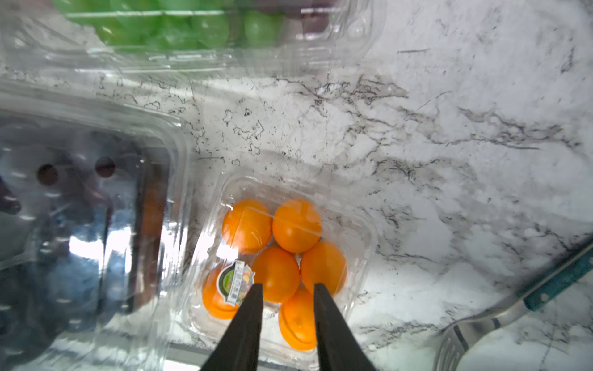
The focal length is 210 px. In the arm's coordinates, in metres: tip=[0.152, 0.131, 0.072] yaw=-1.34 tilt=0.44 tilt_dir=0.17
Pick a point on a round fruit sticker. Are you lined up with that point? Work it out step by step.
Round fruit sticker: at (235, 277)
Going straight down, the gripper lands at: (288, 262)
Error right in the picture ≈ -0.033 m
Error up in the picture ≈ -0.007 m
Picture right, in the arm's axes = (cos(yaw), sin(yaw)) = (cos(-1.34), sin(-1.34)) = (0.229, -0.973)
Picture up, in the arm's axes = (-sin(yaw), cos(yaw)) = (0.973, 0.229)
Move = error right × picture right + error up × picture up = -0.033 × (0.229, -0.973) + (-0.007) × (0.973, 0.229) = (-0.014, 0.031) m
Target = tip + move = (0.152, 0.131) + (-0.014, 0.031) = (0.138, 0.162) m
Distance to move = √((-0.014)² + 0.031²) = 0.034 m
Lined up (within 0.02 m)? 0.034 ≥ 0.02, so no
